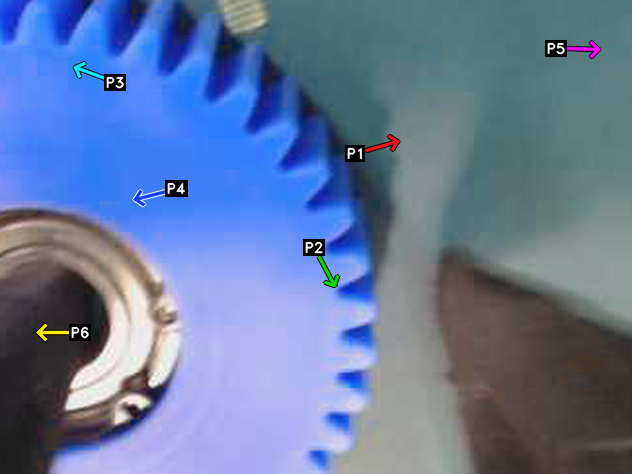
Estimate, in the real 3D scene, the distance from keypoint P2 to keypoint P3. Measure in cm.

4.1

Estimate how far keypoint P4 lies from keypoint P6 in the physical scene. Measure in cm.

2.9

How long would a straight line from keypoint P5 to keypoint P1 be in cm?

2.9

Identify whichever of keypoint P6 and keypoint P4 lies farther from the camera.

keypoint P4

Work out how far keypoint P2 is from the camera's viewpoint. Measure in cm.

15.7

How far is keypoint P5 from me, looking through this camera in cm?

16.7

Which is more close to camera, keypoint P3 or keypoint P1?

keypoint P3

